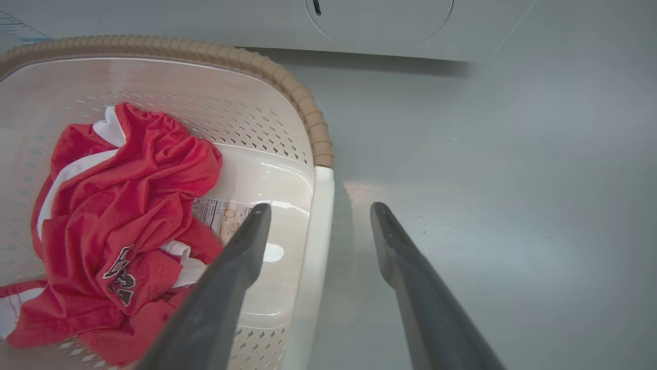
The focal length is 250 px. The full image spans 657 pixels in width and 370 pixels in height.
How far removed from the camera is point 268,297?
0.240 meters

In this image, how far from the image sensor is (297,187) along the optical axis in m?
0.245

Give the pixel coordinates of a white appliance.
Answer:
(379,20)

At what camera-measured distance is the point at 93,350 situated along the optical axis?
0.187m

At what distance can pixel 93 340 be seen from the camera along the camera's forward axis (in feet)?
0.611

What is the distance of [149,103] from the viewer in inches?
8.29

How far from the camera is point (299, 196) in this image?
0.810 ft
